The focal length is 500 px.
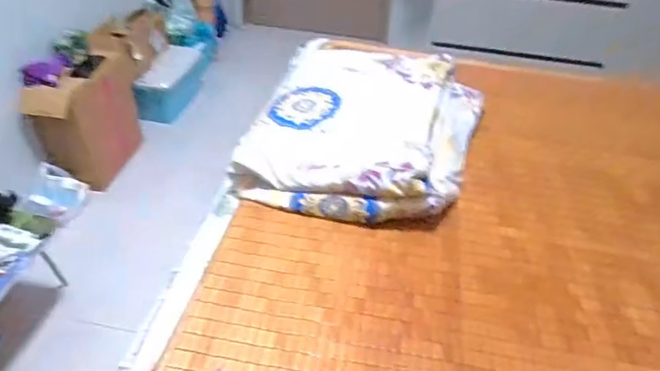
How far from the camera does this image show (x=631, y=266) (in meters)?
1.045

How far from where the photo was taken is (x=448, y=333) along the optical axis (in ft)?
3.026

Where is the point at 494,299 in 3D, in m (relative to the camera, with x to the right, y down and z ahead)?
(0.322, 0.223, 0.979)

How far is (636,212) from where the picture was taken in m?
1.067

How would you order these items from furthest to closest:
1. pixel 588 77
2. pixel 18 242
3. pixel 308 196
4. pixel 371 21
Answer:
pixel 371 21, pixel 588 77, pixel 18 242, pixel 308 196

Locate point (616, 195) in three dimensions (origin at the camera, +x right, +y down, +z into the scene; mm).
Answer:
(637, 21, 1111)

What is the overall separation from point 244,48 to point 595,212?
2.007 metres

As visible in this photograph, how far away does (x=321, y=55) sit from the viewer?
1481 mm

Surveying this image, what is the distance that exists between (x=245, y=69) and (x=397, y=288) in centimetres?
174.9

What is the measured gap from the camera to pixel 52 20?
6.703 feet

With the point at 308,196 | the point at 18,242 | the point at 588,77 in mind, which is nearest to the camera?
the point at 308,196

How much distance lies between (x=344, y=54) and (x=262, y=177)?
53.0cm

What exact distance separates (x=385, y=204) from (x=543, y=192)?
0.410 meters

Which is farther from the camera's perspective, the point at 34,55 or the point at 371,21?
the point at 371,21

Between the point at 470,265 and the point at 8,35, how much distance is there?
191.8 cm

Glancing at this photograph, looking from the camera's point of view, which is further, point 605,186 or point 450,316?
point 605,186

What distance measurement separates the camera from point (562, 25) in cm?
208.4

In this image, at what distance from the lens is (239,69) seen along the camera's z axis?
2.469 metres

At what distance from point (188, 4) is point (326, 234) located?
5.615 ft

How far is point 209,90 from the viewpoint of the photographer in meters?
2.268

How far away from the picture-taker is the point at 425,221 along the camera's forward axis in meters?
1.104

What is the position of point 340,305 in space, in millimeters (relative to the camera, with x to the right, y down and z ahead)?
(20, 229, 965)

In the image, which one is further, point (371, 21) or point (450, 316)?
point (371, 21)
